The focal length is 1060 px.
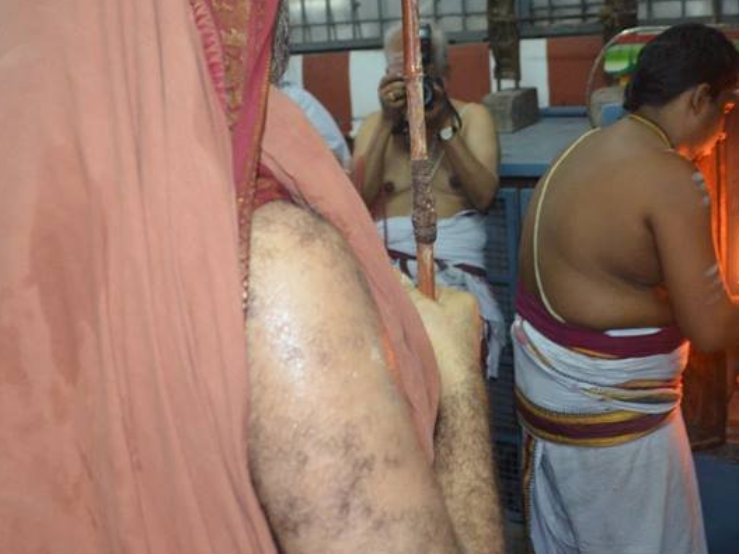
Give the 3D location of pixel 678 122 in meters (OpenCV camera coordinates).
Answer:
(0.98, -0.49, 3.30)

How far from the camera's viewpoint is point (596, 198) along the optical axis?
3188 mm

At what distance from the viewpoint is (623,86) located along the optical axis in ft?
14.0

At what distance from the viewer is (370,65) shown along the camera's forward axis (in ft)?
34.1

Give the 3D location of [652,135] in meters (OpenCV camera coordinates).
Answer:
(0.88, -0.44, 3.24)

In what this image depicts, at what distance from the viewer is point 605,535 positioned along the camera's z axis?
3.42 meters

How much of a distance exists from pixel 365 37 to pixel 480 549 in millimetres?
9565

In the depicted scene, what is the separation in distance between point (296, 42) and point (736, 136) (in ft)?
24.0

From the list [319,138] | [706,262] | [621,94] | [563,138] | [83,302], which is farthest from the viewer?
[563,138]

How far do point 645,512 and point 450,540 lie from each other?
2.37 metres

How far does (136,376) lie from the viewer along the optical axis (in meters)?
1.10

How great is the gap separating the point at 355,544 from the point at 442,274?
12.1 ft

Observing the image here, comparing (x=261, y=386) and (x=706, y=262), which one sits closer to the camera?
(x=261, y=386)

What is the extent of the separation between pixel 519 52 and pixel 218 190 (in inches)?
301

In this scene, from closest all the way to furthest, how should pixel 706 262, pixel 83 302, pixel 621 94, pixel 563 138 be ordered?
pixel 83 302 < pixel 706 262 < pixel 621 94 < pixel 563 138

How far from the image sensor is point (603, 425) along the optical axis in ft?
11.1

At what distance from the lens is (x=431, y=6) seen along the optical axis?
10.1m

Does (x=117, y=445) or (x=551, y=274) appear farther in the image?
(x=551, y=274)

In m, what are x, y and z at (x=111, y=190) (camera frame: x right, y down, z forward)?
(-0.26, -0.09, 1.10)

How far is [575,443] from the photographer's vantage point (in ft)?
11.3

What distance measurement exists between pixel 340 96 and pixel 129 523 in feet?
32.0

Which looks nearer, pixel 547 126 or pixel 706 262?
pixel 706 262

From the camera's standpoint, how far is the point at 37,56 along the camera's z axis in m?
1.11
